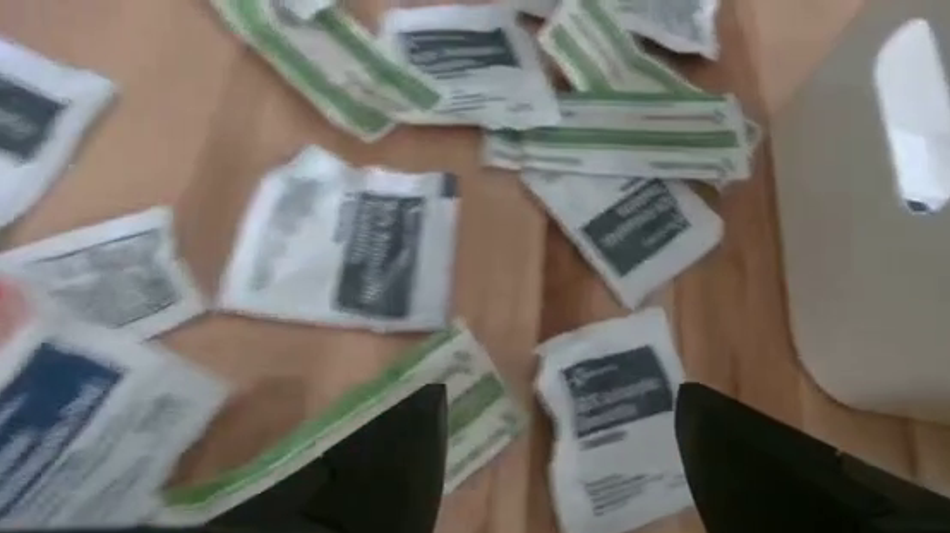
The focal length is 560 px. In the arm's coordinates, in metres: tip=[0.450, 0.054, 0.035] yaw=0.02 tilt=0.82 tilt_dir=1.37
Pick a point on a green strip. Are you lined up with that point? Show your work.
Green strip: at (364, 395)
Spot straight below the gripper: (523, 440)
Error right in the image ≈ -0.041 m
Error up in the image ≈ 0.008 m
Image right, in the arm's axes = (cos(yaw), sin(yaw)) = (cos(0.02), sin(0.02)) = (1.000, 0.020)
Image up, in the arm's axes = (-sin(yaw), cos(yaw)) = (-0.020, 1.000)
Move = error right × image right + error up × image up = -0.041 × (1.000, 0.020) + 0.008 × (-0.020, 1.000) = (-0.041, 0.007) m
New position = tip + move = (0.450, 0.054) + (-0.041, 0.007) = (0.409, 0.061) m
Distance to move = √((-0.041)² + 0.007²) = 0.042 m
Lined up (within 0.02 m)? 0.042 ≥ 0.02, so no
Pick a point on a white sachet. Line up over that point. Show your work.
White sachet: at (607, 379)
Spot straight below the gripper: (523, 440)
Error right in the image ≈ 0.023 m
Error up in the image ≈ 0.018 m
Image right, in the arm's axes = (cos(yaw), sin(yaw)) = (cos(0.02), sin(0.02)) = (1.000, 0.020)
Image up, in the arm's axes = (-sin(yaw), cos(yaw)) = (-0.020, 1.000)
Move = error right × image right + error up × image up = 0.023 × (1.000, 0.020) + 0.018 × (-0.020, 1.000) = (0.023, 0.018) m
New position = tip + move = (0.450, 0.054) + (0.023, 0.018) = (0.473, 0.072) m
Distance to move = √(0.023² + 0.018²) = 0.029 m
Lined up to begin with (within 0.02 m)? 0.029 ≥ 0.02, so no
